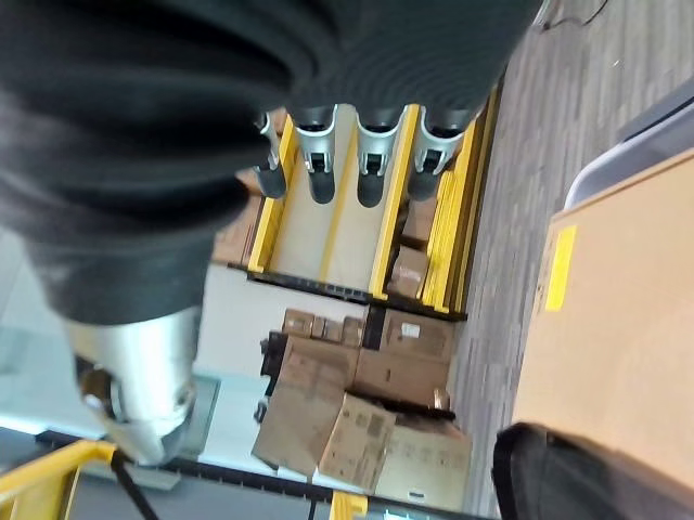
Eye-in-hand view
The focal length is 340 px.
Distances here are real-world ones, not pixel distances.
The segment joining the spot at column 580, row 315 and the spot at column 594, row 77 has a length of 1.33 meters.
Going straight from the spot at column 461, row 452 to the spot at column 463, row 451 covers 0.01 meters.
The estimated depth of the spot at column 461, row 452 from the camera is 1.51 meters.
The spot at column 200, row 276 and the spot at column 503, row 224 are 1.88 meters apart.
